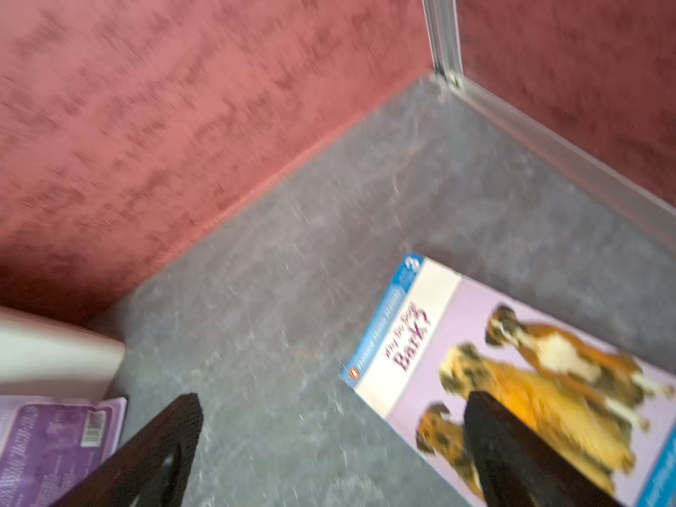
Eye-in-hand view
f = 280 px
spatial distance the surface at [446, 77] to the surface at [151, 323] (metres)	0.646
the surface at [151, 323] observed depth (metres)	0.506
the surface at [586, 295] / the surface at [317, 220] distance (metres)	0.319
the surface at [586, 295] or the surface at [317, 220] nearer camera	surface at [586, 295]
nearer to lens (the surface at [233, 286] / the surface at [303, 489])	surface at [303, 489]
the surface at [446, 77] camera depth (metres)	0.471
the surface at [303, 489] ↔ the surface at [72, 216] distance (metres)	0.532
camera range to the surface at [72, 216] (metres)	0.465
